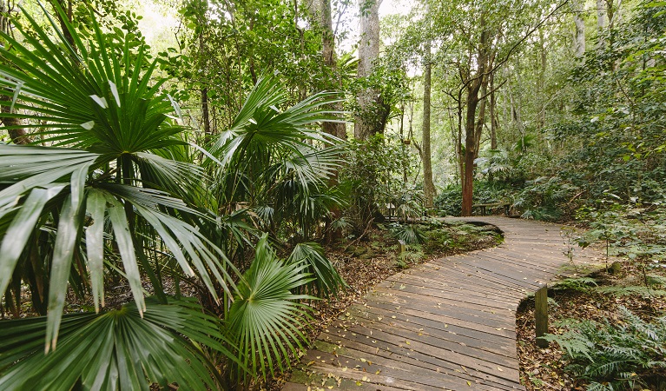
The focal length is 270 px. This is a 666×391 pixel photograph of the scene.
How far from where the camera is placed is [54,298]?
64 centimetres

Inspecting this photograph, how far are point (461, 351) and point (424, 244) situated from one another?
136 inches

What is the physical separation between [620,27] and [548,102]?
5076 mm

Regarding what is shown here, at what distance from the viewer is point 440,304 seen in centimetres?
339

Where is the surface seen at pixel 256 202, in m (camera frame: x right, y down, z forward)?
(-0.76, 0.06, 2.73)

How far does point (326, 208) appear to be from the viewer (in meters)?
3.33

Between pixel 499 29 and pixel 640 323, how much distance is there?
7.15 meters

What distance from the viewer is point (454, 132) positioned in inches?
600

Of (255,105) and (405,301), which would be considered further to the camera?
(405,301)

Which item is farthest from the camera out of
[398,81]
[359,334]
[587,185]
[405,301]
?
[587,185]

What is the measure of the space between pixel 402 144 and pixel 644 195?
5146mm

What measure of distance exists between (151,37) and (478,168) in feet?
46.6

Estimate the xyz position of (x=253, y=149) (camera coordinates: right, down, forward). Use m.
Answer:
(-0.67, -0.39, 2.31)

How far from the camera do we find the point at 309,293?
2.94 metres

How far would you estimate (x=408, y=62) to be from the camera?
23.7ft

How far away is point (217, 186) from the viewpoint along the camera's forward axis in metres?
2.33

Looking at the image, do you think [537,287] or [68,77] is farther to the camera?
[537,287]

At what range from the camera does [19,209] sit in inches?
30.0

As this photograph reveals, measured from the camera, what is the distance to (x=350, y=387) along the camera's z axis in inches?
85.9

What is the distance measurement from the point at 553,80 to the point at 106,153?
1413cm

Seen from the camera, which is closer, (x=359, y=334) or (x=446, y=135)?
(x=359, y=334)

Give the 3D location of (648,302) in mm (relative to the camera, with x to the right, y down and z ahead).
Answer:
(3719, 1265, 3234)

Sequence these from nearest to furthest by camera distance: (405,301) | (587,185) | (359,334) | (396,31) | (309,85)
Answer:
(359,334) < (405,301) < (309,85) < (587,185) < (396,31)
